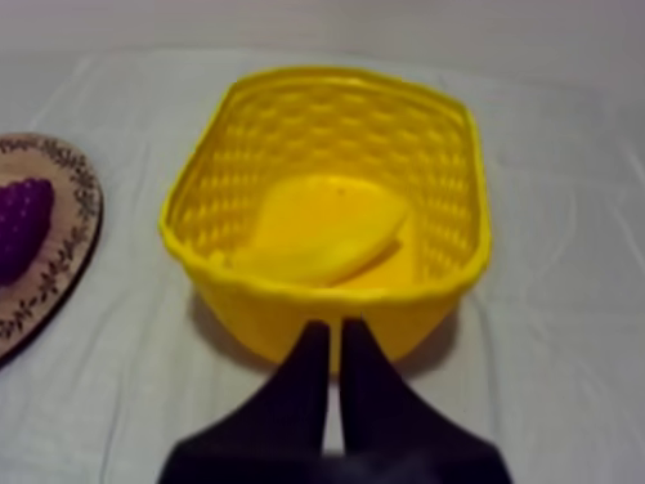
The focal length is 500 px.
Q1. From the camera's point of view, is the surface at (560, 219) more than 0.17 metres away?
A1. Yes.

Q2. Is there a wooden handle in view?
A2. No.

Q3. What's the distance between the surface at (27, 58) and the yellow basket at (422, 297), in metres? A rough figure will do.
A3. Somewhere around 0.67 metres.

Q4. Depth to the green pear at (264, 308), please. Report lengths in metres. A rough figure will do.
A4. There isn't a green pear in this view.

Q5. How far back from the lens is the banana, in metres? A rough figure will do.
A5. Its depth is about 0.39 metres.

